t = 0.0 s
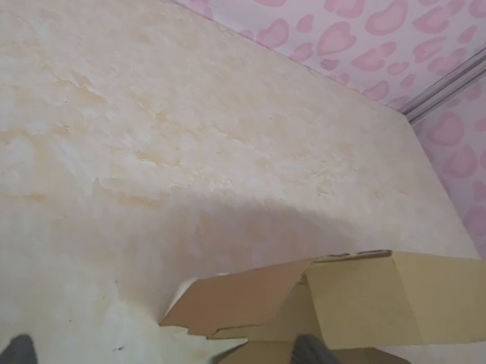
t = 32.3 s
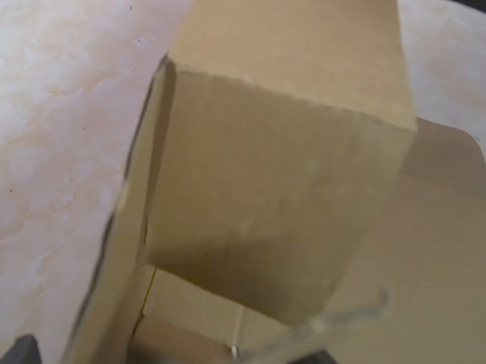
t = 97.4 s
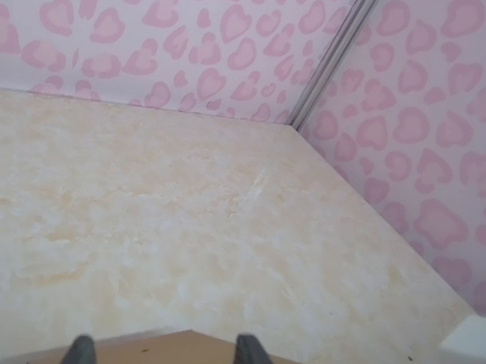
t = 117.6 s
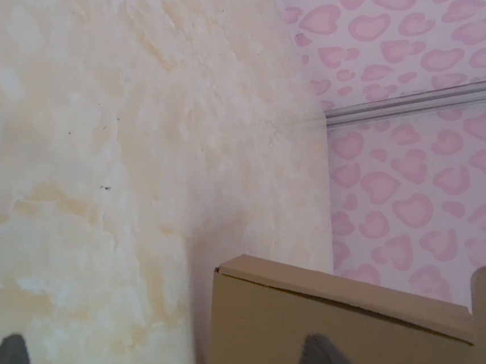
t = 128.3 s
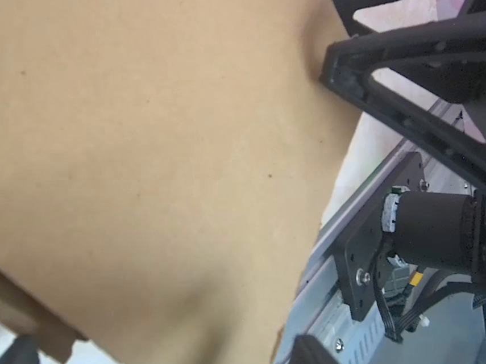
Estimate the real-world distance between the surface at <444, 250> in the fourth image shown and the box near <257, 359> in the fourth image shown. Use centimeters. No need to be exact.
69 centimeters
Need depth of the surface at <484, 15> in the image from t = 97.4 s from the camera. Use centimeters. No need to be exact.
77 centimeters
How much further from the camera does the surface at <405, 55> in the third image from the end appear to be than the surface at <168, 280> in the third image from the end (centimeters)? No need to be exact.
42 centimeters
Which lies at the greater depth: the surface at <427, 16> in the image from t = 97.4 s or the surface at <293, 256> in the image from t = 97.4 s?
The surface at <427, 16> in the image from t = 97.4 s
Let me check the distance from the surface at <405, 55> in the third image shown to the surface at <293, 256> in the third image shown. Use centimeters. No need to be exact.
51 centimeters
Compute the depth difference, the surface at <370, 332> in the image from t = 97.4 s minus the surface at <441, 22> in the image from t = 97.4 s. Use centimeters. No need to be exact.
-25 centimeters
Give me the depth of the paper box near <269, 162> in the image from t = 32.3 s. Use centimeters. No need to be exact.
8 centimeters
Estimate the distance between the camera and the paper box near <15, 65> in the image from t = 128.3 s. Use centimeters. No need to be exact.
7 centimeters
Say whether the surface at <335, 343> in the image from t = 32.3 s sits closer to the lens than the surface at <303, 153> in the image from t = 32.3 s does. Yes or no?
No
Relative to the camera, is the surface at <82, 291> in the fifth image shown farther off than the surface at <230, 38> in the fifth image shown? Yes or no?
No
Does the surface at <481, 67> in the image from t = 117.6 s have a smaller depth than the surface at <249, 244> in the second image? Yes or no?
No
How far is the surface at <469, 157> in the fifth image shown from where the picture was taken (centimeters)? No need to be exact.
14 centimeters
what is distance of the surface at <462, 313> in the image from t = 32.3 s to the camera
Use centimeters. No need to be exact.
25 centimeters
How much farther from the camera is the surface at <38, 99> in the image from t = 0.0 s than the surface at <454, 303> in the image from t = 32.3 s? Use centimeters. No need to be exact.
9 centimeters
